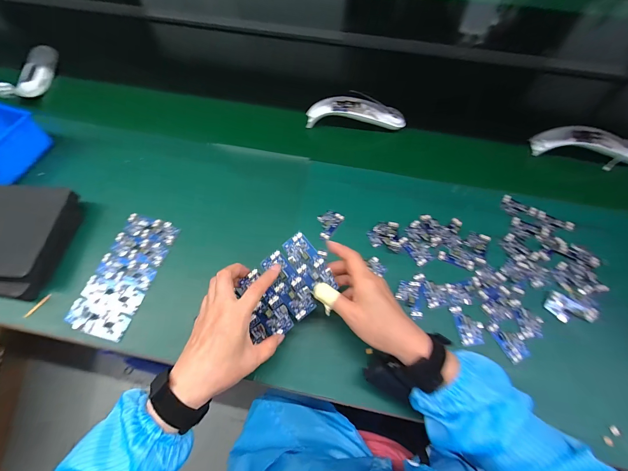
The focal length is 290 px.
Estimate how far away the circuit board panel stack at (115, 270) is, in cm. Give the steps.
Edge pixels: (156, 219), (90, 335)
True size ≈ 21.0 cm
Size in the image = sqrt((156 - 90)^2 + (335 - 219)^2) = 133 px
Distance from the camera = focal length * true size / size in the image = 290 * 21.0 / 133 = 45.8 cm
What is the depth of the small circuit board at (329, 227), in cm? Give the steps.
Edge pixels: (328, 210), (328, 240)
True size ≈ 5.0 cm
Size in the image = 240 - 210 = 30 px
Distance from the camera = focal length * true size / size in the image = 290 * 5.0 / 30 = 48.3 cm
